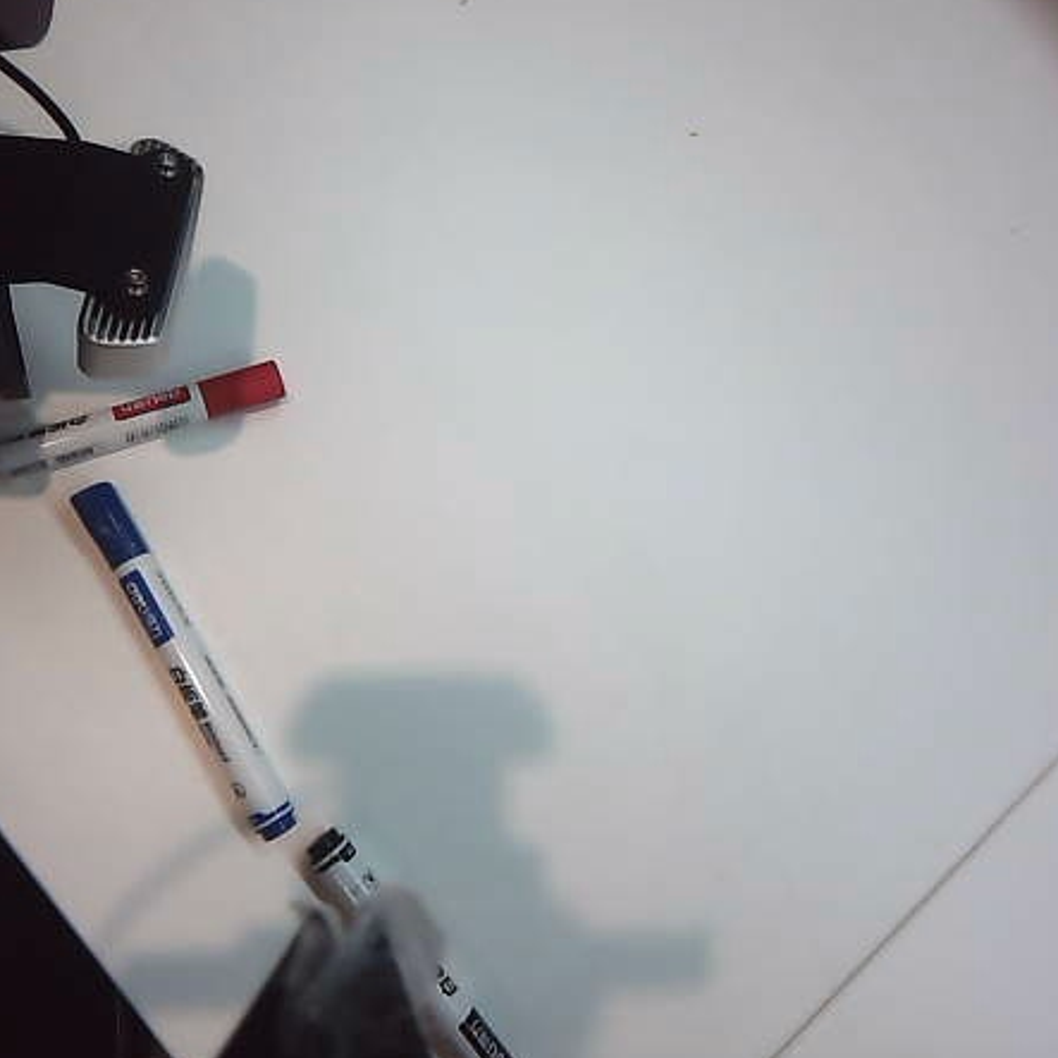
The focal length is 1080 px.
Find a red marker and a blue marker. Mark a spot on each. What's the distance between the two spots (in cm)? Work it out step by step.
Red marker: at (58, 445), depth ~ 39.8 cm
Blue marker: at (259, 791), depth ~ 38.5 cm
Gap in the image plane ~ 14.5 cm
Depth gap = 39.8 - 38.5 = 1.3 cm
Distance = sqrt(gap in the image plane**2 + depth gap**2) = sqrt(14.5**2 + 1.3**2) = 14.6 cm
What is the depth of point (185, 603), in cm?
40.7
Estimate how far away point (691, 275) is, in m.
0.475
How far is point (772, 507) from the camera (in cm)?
46.1
